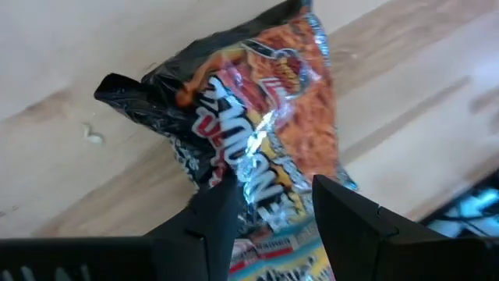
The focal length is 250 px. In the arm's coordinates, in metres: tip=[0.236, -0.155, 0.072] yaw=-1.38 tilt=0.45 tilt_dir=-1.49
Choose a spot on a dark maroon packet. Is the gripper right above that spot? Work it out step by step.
Dark maroon packet: at (257, 117)
Going straight down, the gripper lands at: (266, 178)
Error right in the picture ≈ -0.003 m
Error up in the picture ≈ 0.028 m
Picture right, in the arm's axes = (cos(yaw), sin(yaw)) = (cos(-1.38), sin(-1.38)) = (0.190, -0.982)
Picture up, in the arm's axes = (-sin(yaw), cos(yaw)) = (0.982, 0.190)
Move = error right · picture right + error up · picture up = -0.003 · (0.190, -0.982) + 0.028 · (0.982, 0.190) = (0.027, 0.008) m
Goal = tip + move = (0.236, -0.155) + (0.027, 0.008) = (0.263, -0.147) m
Length of the move = √(0.027² + 0.008²) = 0.028 m
Lined up (within 0.02 m)? 0.028 ≥ 0.02, so no
